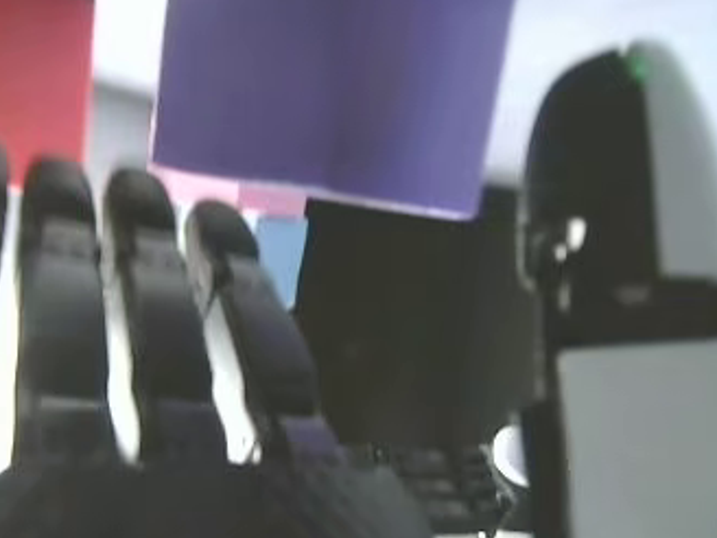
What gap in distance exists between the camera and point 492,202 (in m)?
0.88

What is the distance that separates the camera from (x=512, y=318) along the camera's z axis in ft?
2.80

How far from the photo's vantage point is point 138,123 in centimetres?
54.9

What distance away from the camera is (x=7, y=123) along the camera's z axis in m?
0.22
